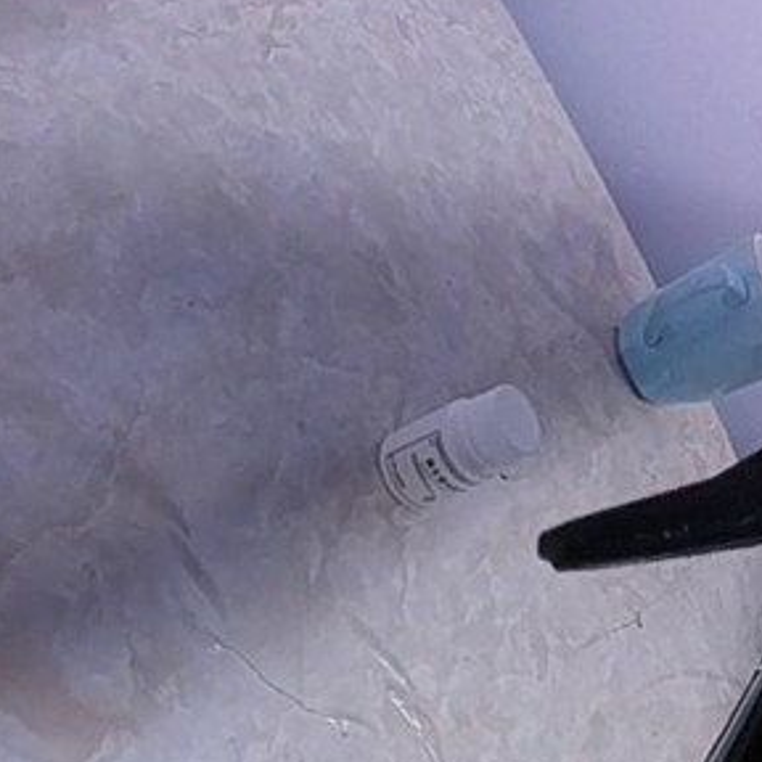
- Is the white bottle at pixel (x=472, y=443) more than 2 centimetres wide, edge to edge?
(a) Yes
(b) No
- (a)
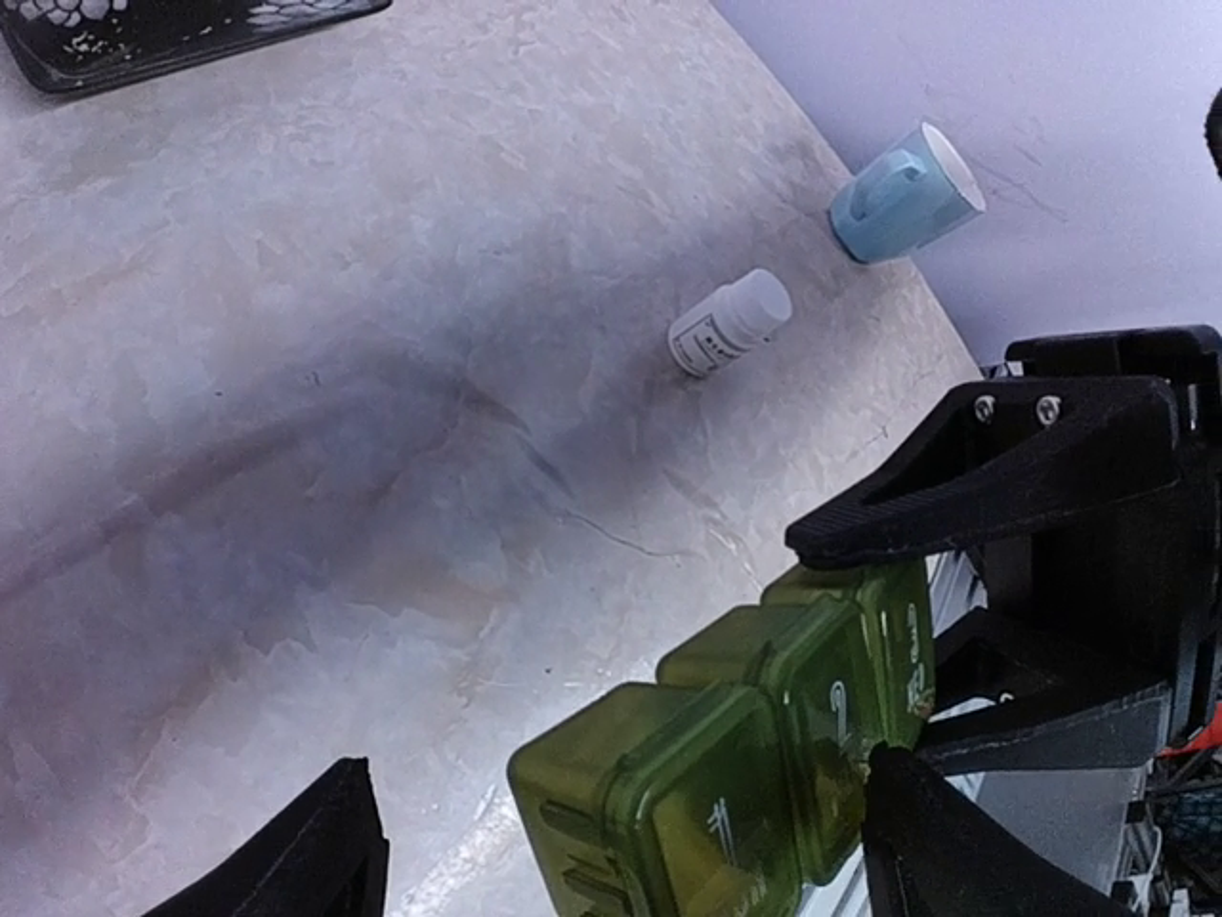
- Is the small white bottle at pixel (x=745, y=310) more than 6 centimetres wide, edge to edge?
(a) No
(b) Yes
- (a)
